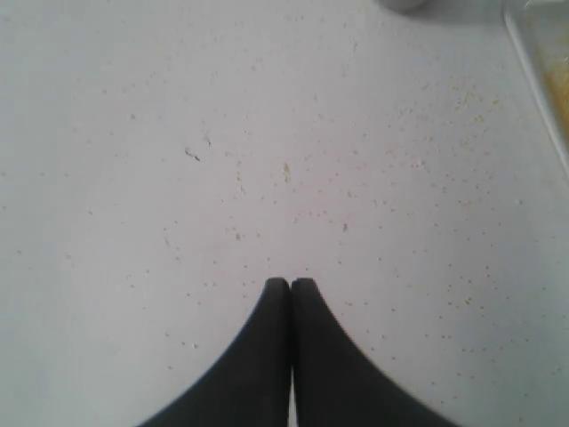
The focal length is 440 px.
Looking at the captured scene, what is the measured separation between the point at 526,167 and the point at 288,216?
0.634 ft

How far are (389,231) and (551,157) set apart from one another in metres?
0.148

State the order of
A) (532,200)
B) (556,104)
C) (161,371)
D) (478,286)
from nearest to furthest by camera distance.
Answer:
1. (161,371)
2. (478,286)
3. (532,200)
4. (556,104)

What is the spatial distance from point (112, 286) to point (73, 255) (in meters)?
0.038

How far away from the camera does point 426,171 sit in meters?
0.346

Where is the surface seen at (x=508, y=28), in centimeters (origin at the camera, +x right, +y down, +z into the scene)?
(19.6, -14.3, 38.3)

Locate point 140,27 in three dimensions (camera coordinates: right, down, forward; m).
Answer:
(-0.123, -0.144, 0.381)

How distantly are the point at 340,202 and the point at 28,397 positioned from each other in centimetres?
25.0

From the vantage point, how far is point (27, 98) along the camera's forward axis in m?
0.357

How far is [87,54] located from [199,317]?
0.780ft

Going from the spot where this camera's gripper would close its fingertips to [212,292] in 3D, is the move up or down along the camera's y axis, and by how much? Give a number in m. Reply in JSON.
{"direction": "down", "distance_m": 0.038}

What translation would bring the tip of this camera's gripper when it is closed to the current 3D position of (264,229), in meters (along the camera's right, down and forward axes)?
(-0.016, -0.005, 0.208)

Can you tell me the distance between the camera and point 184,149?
34.7cm

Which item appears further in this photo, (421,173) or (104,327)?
(421,173)

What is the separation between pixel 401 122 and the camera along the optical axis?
1.178 ft

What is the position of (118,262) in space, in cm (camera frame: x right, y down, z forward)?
(-11.8, 5.0, 31.7)

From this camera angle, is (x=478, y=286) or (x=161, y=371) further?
(x=478, y=286)

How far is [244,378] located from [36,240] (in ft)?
0.993

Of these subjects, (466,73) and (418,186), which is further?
(466,73)

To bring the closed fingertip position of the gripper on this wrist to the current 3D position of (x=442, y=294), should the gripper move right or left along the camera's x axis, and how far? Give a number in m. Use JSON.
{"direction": "right", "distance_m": 0.113}

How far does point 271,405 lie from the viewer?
0.064 m

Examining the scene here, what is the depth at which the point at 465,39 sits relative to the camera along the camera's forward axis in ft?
1.264

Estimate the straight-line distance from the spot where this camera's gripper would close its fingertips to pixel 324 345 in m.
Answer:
0.038

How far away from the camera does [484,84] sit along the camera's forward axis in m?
0.372

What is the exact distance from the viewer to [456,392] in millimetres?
297

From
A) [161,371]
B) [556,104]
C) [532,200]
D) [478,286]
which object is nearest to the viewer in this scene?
[161,371]

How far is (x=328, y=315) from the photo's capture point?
9.4cm
